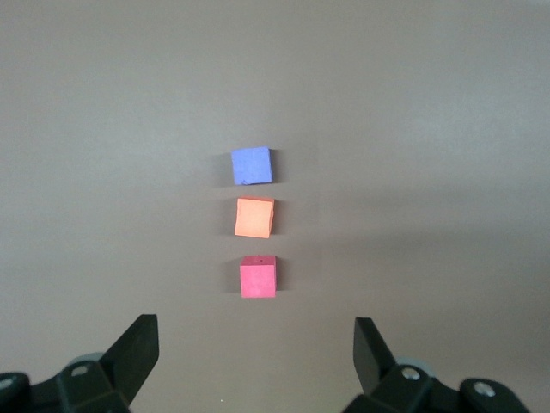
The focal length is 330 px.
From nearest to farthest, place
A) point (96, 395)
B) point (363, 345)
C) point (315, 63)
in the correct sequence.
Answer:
point (96, 395) → point (363, 345) → point (315, 63)

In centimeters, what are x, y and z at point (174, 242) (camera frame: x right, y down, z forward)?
(-19.9, 6.1, 63.9)

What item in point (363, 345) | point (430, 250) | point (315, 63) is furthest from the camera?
point (430, 250)

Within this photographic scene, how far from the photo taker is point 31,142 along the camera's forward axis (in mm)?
619

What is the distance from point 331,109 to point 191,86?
256 mm

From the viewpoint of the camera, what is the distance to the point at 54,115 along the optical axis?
2.006 ft

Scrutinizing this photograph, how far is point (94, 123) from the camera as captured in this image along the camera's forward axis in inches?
24.08

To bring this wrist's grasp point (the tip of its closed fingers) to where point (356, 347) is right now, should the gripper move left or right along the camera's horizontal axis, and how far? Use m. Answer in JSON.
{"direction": "right", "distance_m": 0.046}

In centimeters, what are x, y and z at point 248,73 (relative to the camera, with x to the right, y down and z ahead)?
(-5.2, -24.4, 59.3)

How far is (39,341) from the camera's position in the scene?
67.3cm

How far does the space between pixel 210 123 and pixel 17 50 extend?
1.213 ft

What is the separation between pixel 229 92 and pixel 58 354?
629 mm

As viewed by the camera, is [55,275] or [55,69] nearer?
[55,69]

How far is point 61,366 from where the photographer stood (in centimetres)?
67.9

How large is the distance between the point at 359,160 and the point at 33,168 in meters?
0.61

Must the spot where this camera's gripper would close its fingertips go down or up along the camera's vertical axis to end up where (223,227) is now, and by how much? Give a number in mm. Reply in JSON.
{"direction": "up", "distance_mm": 29}

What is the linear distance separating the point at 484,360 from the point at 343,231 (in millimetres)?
387

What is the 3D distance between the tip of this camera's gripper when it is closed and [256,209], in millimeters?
414

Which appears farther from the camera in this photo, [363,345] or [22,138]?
[22,138]

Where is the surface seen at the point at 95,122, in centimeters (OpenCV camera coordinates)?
(-33.6, -16.2, 61.2)

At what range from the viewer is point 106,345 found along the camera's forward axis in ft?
2.20

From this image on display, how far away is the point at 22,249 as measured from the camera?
25.48 inches

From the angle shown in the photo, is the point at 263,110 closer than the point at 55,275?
Yes

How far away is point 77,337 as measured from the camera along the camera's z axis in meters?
0.67

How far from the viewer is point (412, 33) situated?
57.7cm

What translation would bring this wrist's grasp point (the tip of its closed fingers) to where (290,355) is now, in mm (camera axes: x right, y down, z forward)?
(35, 229, 500)

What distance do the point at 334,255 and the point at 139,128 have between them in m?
0.43
